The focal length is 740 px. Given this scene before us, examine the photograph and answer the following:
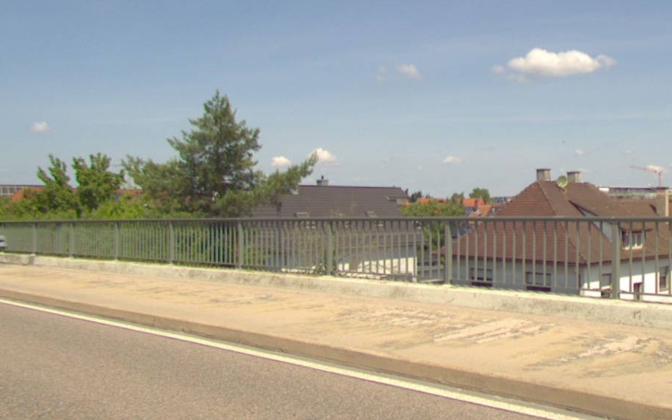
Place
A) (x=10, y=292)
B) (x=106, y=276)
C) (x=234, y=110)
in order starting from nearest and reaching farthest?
(x=10, y=292) → (x=106, y=276) → (x=234, y=110)

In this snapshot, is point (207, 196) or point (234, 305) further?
point (207, 196)

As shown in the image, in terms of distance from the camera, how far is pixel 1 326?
1070cm

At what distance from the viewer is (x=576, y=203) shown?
1495 inches

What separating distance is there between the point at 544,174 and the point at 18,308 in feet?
103

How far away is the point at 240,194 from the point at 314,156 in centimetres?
251

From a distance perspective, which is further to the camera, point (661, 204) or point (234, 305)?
point (661, 204)

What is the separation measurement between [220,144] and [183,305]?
37.3 feet

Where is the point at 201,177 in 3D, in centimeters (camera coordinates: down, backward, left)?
(-87, -2146, 365)

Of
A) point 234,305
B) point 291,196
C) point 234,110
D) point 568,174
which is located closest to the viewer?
point 234,305

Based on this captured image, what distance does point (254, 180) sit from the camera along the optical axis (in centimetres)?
2268

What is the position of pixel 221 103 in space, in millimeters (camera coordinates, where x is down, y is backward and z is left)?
(-2755, -20348, 2960)

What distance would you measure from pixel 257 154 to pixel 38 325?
1170 centimetres

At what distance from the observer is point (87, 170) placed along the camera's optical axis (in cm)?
3734

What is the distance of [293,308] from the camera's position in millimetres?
9848

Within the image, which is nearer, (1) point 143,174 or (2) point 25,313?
(2) point 25,313

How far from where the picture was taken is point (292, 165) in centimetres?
2306

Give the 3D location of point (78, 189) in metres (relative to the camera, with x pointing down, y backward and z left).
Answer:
(-0.86, -33.93, 10.83)

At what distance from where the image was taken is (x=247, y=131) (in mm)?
21653

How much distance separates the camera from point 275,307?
1014 centimetres

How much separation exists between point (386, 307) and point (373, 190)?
1882 inches

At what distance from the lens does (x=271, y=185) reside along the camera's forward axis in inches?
878

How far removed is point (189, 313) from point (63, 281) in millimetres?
6892
